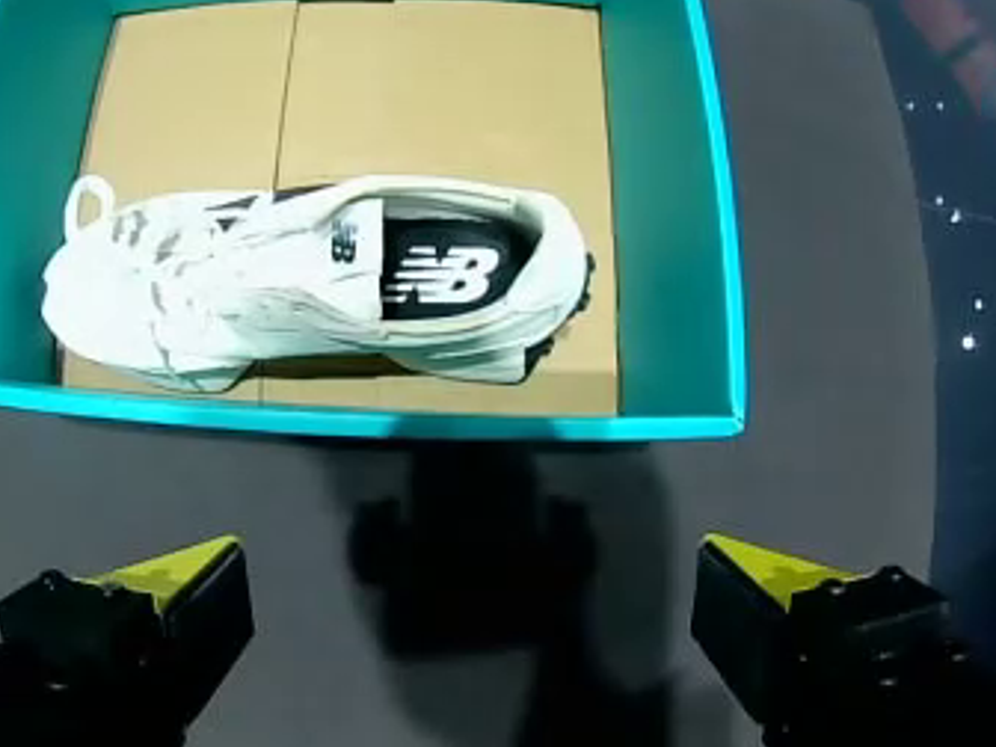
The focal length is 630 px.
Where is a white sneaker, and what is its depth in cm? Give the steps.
Location: (315, 277)
Endpoints: (317, 188), (319, 357)
Size in pixels = √((319 − 317)² + (357 − 188)²) = 169 px
Real size ≈ 7.3 cm
Distance = focal length × real size / size in pixels = 630 × 7.3 / 169 = 27.2 cm
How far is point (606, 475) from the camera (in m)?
0.363
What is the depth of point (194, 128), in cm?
36.6
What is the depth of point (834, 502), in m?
0.373
